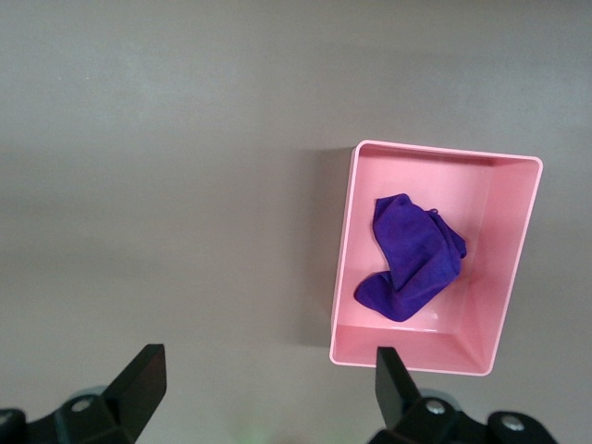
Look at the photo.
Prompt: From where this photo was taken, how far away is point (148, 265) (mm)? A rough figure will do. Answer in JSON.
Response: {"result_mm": 598}

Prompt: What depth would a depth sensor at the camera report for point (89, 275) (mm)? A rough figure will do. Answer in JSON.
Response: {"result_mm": 605}

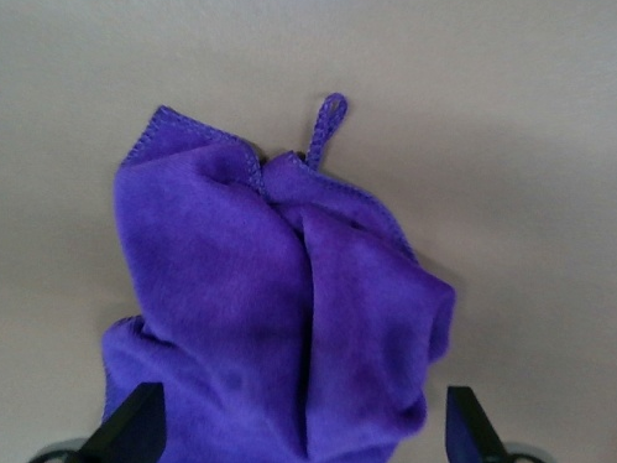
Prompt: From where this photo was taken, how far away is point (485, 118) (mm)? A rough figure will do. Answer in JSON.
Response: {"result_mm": 211}

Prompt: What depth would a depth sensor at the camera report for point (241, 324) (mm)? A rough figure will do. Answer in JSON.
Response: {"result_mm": 207}

